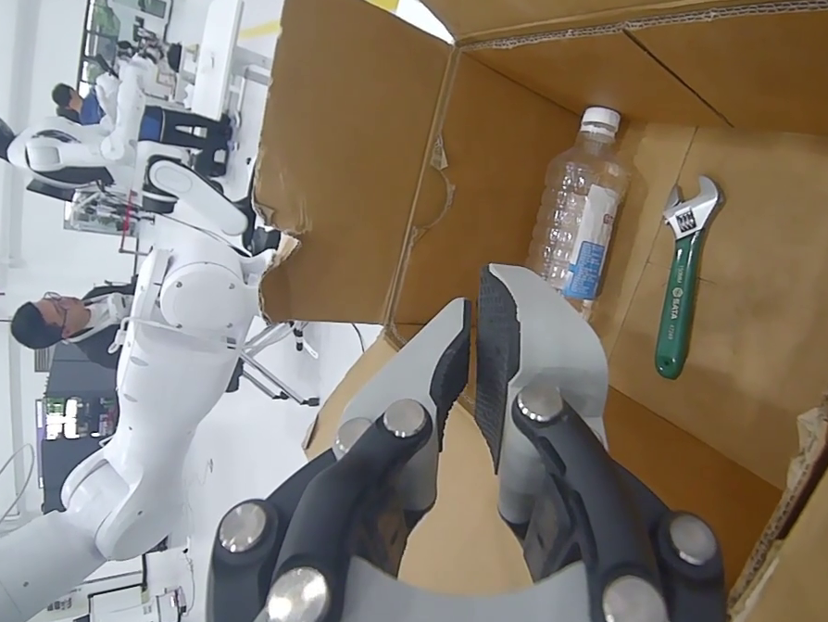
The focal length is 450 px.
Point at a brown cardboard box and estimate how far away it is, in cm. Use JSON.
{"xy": [796, 18], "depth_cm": 16.9}
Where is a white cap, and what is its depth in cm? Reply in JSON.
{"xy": [598, 120], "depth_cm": 37.0}
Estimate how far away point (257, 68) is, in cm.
200.4
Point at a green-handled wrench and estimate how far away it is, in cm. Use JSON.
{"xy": [689, 218], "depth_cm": 33.7}
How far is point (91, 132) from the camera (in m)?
1.745
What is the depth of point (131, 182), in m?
1.900
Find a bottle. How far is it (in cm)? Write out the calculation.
Position in the image: (586, 177)
Edge pixels: (543, 198), (614, 218)
Size in pixels = √((614 - 543)² + (218 - 198)²) = 74 px
Actual size ≈ 6.5 cm
Depth = focal length × actual size / size in pixels = 450 × 6.5 / 74 = 39.5 cm
